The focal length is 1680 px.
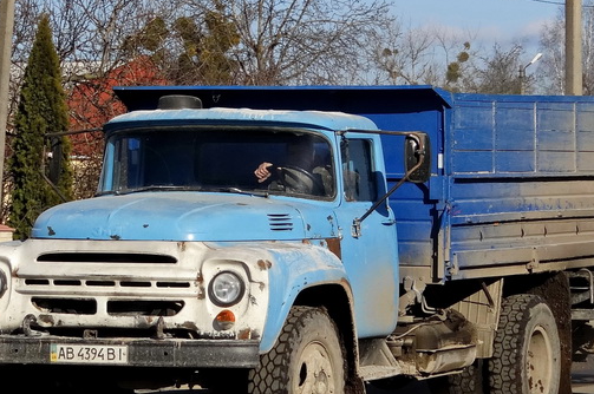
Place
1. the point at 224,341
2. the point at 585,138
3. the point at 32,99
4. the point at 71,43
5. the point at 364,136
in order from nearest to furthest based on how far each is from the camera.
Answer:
the point at 224,341 < the point at 364,136 < the point at 585,138 < the point at 32,99 < the point at 71,43

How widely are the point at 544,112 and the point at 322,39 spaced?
28.4 meters

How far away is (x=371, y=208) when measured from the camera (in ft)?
38.7

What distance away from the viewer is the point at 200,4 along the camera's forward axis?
137 ft

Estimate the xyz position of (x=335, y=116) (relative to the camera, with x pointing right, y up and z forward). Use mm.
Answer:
(274, 569, 11820)

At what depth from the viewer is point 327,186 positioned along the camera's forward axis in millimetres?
11473

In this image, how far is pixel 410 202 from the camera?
12291 millimetres

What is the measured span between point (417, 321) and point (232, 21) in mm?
29908

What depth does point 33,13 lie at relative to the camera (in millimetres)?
39058

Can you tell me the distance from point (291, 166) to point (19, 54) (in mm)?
31087

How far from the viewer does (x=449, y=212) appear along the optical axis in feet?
40.2

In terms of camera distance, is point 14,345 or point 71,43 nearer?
point 14,345

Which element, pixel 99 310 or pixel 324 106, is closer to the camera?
pixel 99 310

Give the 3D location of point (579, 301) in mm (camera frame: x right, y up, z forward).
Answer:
(2460, -911, 14647)

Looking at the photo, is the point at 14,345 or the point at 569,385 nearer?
the point at 14,345

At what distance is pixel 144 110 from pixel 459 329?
2.94 m

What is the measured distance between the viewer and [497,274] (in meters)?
12.8

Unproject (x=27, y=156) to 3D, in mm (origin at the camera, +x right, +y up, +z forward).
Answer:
(-4298, 653, 26970)

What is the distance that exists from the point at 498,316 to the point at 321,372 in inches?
102

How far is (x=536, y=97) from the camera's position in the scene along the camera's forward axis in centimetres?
1359

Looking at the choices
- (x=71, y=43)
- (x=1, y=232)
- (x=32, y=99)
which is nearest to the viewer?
(x=1, y=232)

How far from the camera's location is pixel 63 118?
27.8 m

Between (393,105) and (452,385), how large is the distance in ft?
7.63
